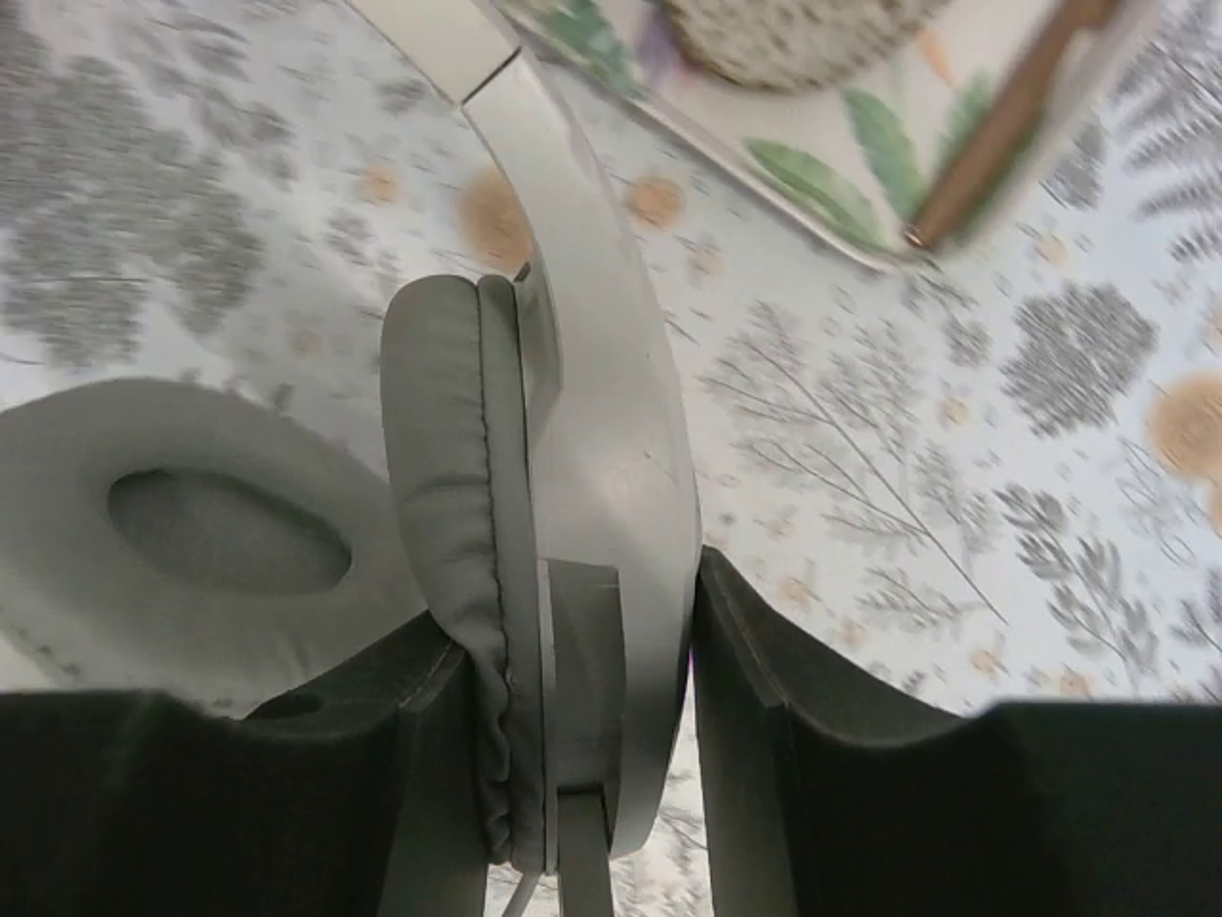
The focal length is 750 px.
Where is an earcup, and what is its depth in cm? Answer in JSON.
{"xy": [451, 362], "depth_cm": 10.8}
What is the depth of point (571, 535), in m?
0.104
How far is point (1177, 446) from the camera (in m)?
0.305
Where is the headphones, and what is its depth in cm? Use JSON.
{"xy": [541, 453], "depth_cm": 10.2}
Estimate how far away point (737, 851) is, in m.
0.087
